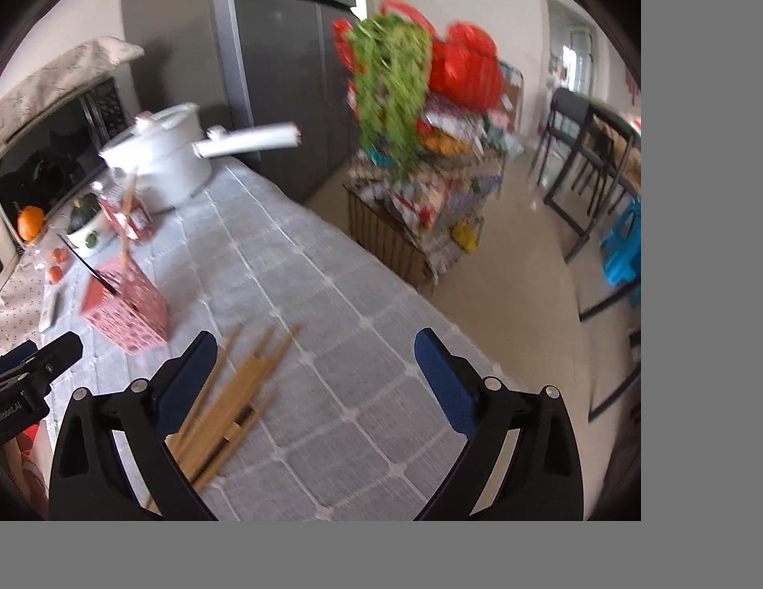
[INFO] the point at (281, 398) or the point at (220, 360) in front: The point at (281, 398).
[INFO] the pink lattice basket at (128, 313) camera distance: 20 cm.
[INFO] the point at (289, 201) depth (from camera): 42 cm.
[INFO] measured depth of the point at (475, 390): 6 cm.
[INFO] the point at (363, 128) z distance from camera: 31 cm.
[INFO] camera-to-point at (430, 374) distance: 9 cm.
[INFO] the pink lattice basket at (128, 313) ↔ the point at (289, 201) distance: 31 cm.
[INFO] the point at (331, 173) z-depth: 102 cm.
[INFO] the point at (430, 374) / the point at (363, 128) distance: 32 cm.
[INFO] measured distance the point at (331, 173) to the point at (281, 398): 97 cm.
